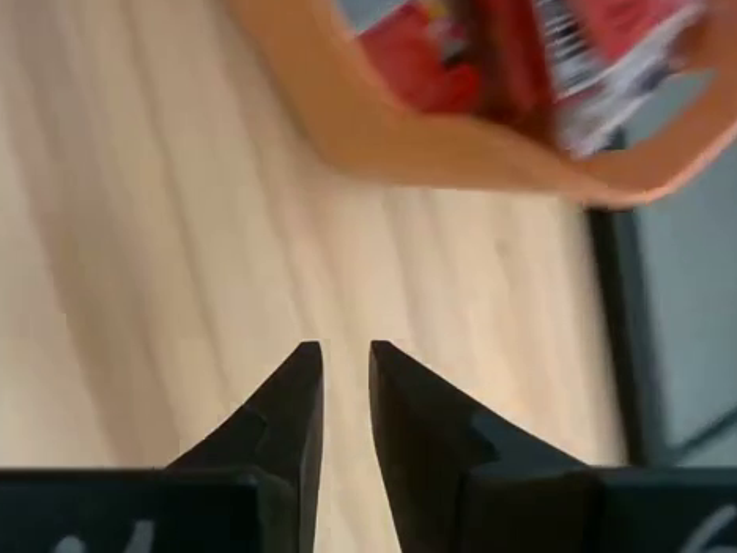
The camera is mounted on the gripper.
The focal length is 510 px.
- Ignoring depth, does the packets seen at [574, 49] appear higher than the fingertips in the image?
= yes
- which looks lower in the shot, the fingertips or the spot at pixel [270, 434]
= the spot at pixel [270, 434]
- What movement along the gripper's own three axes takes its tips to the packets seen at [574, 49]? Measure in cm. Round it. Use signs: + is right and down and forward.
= (+8, -7, +9)
